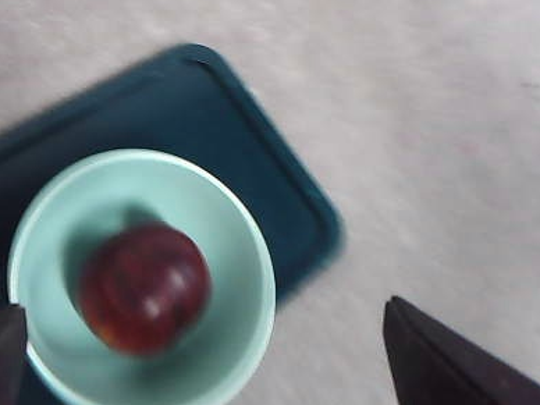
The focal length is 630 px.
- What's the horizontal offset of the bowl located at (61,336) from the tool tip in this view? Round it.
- 3 inches to the left to line up with the bowl located at (61,336).
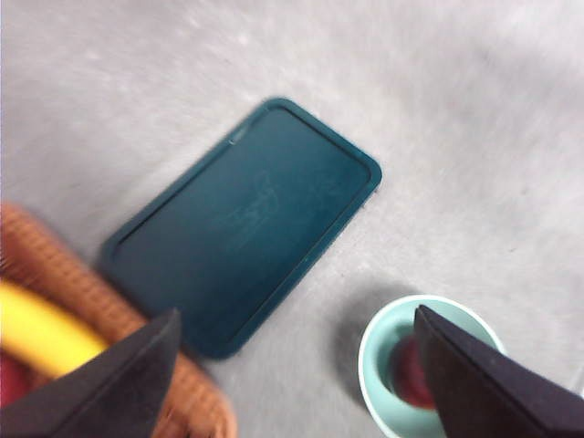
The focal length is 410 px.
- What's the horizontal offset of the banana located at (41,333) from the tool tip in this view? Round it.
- 8 inches to the left to line up with the banana located at (41,333).
